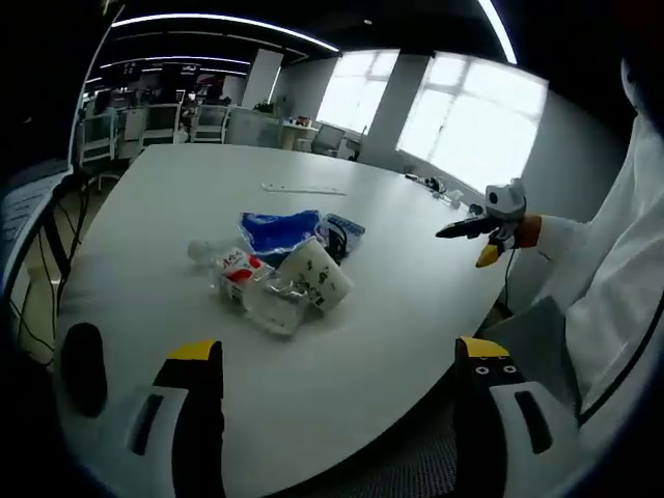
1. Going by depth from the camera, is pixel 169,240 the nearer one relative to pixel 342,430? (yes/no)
no
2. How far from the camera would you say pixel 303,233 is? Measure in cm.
35.4 cm
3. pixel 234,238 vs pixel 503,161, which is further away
pixel 503,161
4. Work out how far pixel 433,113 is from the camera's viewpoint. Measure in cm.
238.0 cm
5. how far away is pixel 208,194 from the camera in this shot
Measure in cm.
44.7 cm
